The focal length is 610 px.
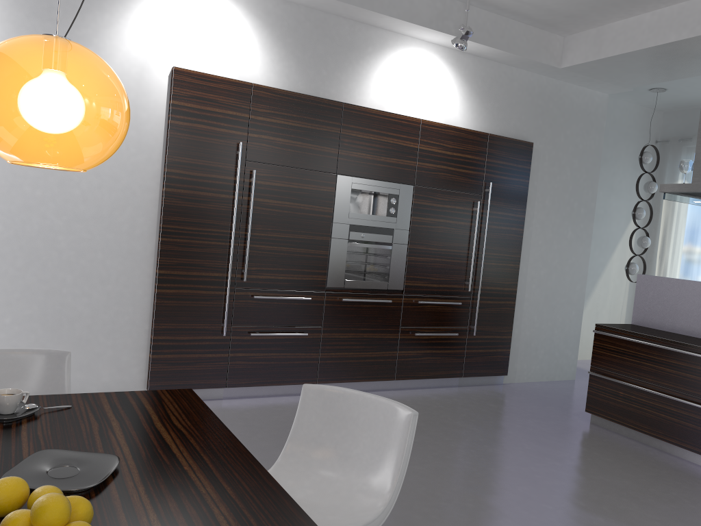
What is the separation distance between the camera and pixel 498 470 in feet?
12.8

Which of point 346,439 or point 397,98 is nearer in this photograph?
point 346,439

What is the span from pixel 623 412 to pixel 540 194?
95.6 inches

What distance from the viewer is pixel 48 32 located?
13.3ft

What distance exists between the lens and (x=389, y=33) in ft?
17.4

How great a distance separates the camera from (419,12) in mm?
5078

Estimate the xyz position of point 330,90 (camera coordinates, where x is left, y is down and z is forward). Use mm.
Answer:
(163, -1441, 5082)

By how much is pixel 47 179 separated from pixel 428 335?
3.42m

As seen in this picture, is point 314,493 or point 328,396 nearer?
point 314,493

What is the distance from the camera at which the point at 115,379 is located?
14.6ft

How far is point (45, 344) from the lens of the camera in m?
4.22

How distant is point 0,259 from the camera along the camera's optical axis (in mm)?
4040

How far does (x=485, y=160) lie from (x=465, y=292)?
1.29 m

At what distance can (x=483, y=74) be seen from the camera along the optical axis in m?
5.84

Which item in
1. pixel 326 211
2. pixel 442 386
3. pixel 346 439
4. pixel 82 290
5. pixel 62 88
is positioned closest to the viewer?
pixel 62 88

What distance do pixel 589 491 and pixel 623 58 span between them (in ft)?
12.4

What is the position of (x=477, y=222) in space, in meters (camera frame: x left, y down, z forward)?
(-1.22, -0.39, 5.83)

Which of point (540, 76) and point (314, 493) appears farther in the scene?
point (540, 76)

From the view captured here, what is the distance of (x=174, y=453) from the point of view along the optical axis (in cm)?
169

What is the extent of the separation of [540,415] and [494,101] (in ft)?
9.81

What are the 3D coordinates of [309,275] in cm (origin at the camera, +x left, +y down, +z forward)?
(34, 11, 508)

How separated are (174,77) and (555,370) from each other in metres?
4.93

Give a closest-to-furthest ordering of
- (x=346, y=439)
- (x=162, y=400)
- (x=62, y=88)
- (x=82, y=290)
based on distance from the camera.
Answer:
(x=62, y=88) → (x=162, y=400) → (x=346, y=439) → (x=82, y=290)
